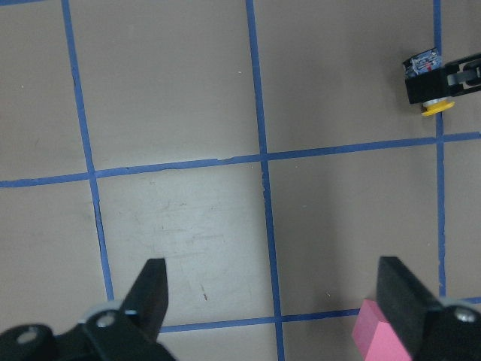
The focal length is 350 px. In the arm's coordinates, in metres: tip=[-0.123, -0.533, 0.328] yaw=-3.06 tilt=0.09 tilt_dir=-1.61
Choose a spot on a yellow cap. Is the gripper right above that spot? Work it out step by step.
Yellow cap: at (443, 105)
Spot straight below the gripper: (258, 180)
Offset right in the image ≈ 0.230 m
Offset up in the image ≈ 0.095 m
Image right, in the arm's axes = (cos(yaw), sin(yaw)) = (cos(-3.06), sin(-3.06)) = (-0.997, -0.082)
Image up, in the arm's axes = (-sin(yaw), cos(yaw)) = (0.082, -0.997)
Move = offset right × image right + offset up × image up = 0.230 × (-0.997, -0.082) + 0.095 × (0.082, -0.997) = (-0.222, -0.114) m
Goal = tip + move = (-0.123, -0.533) + (-0.222, -0.114) = (-0.345, -0.647) m
Length of the move = √((-0.222)² + (-0.114)²) = 0.250 m
Lined up (within 0.02 m)? 0.250 ≥ 0.02, so no
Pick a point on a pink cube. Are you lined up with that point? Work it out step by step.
Pink cube: at (376, 340)
Spot straight below the gripper: (258, 180)
Offset right in the image ≈ 0.146 m
Offset up in the image ≈ -0.198 m
Image right, in the arm's axes = (cos(yaw), sin(yaw)) = (cos(-3.06), sin(-3.06)) = (-0.997, -0.082)
Image up, in the arm's axes = (-sin(yaw), cos(yaw)) = (0.082, -0.997)
Move = offset right × image right + offset up × image up = 0.146 × (-0.997, -0.082) + (-0.198) × (0.082, -0.997) = (-0.162, 0.185) m
Goal = tip + move = (-0.123, -0.533) + (-0.162, 0.185) = (-0.285, -0.348) m
Length of the move = √((-0.162)² + 0.185²) = 0.246 m
Lined up (within 0.02 m)? 0.246 ≥ 0.02, so no
